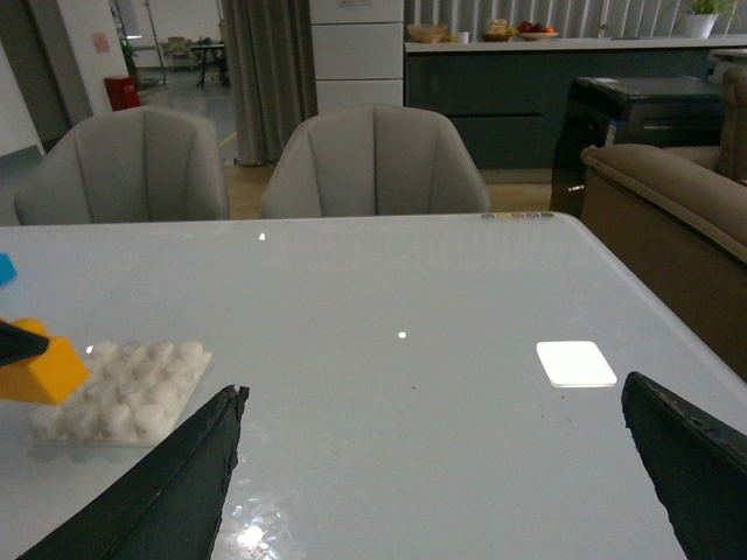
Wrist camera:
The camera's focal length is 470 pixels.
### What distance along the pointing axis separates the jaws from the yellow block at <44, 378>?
15.4 centimeters

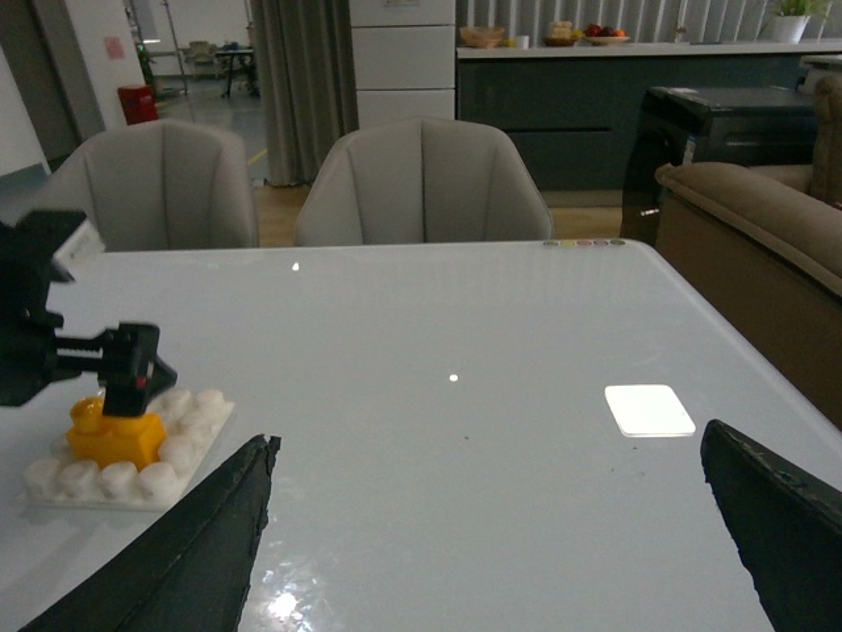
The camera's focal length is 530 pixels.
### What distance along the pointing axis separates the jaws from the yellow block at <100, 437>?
23.3 centimeters

